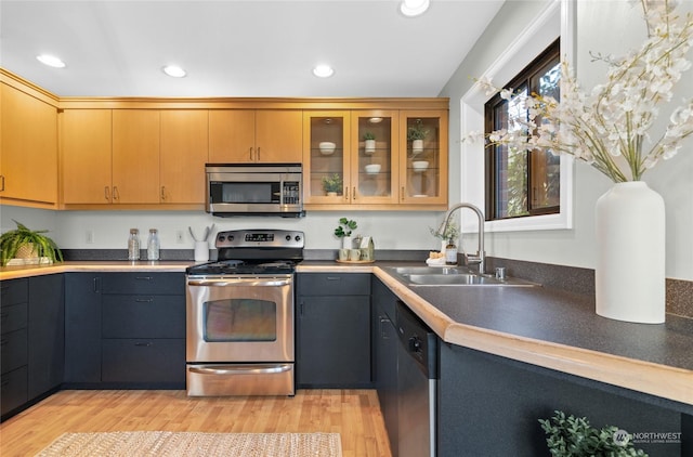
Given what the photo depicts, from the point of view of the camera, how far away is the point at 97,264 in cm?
253

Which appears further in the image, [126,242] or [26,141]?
[126,242]

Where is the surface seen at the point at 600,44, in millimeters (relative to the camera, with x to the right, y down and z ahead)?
(844, -610, 1143)

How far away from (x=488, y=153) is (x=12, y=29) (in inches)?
115

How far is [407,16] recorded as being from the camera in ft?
5.98

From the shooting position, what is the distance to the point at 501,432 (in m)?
0.86

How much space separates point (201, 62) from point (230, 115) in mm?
490

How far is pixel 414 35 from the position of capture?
1992mm

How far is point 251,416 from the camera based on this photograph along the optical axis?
2092 mm

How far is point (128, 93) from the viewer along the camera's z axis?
2.78 metres

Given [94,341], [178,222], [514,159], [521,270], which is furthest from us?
[178,222]

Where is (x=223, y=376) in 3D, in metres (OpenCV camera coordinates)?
(-0.82, 0.99, 2.30)

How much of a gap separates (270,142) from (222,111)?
0.45 metres

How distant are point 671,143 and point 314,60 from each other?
198 cm

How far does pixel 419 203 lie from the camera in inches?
108

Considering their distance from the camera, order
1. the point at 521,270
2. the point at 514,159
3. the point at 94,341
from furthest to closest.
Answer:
the point at 94,341 > the point at 514,159 > the point at 521,270

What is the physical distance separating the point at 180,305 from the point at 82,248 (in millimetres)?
1337

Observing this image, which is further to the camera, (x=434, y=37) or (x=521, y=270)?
(x=434, y=37)

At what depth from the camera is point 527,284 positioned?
1.49 meters

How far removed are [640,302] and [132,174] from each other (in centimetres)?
313

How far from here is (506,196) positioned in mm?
2119

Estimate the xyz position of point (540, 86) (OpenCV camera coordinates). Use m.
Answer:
(0.97, -0.71, 1.72)
